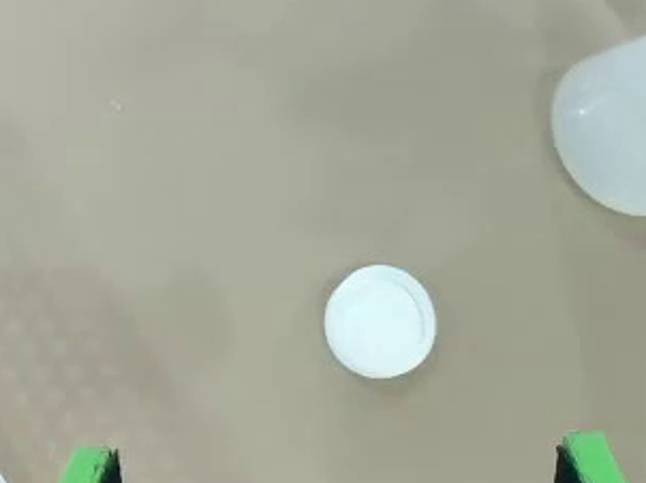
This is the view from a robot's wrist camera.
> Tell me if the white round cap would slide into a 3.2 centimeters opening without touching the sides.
No
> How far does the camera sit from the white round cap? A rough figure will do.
It's about 36 centimeters away.
